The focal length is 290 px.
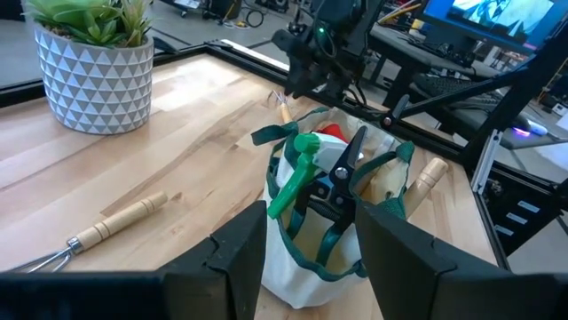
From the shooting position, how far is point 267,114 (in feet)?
1.976

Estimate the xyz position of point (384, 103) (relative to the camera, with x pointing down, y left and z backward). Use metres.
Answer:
(-0.216, -0.360, -1.052)

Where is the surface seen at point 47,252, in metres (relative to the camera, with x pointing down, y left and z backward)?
(0.081, 0.215, -0.256)

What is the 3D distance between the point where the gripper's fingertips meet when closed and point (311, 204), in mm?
120

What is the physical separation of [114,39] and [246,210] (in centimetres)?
36.6

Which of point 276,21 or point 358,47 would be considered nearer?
point 358,47

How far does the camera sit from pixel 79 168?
0.342 meters

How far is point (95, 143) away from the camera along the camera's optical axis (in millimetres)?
383

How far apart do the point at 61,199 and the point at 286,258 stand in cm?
25.2

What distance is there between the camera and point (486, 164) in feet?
2.029

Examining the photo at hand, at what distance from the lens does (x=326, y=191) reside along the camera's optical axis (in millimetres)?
222

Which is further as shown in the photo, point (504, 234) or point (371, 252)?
point (504, 234)

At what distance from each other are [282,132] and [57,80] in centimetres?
30.4

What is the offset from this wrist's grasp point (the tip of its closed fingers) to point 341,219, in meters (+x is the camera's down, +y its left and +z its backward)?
(0.024, -0.032, -0.112)

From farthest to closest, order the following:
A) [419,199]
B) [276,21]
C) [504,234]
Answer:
[276,21] → [504,234] → [419,199]

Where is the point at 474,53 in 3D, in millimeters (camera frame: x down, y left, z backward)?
(-399, -691, -1046)

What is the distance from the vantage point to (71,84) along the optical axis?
35.0 cm

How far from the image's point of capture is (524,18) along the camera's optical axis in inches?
37.73

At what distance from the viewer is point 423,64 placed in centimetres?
91.3

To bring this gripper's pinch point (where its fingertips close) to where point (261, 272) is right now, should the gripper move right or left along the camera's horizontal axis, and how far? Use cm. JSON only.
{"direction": "left", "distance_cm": 1.8}

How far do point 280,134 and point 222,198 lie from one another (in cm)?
16.0

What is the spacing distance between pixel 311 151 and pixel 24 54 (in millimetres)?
2966

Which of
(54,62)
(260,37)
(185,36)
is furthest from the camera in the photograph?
(260,37)

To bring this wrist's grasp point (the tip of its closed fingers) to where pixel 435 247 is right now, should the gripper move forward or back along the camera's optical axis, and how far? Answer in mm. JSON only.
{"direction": "back", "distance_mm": 40}

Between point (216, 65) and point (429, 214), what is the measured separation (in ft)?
1.955

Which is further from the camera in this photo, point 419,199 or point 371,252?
point 419,199

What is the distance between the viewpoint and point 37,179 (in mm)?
312
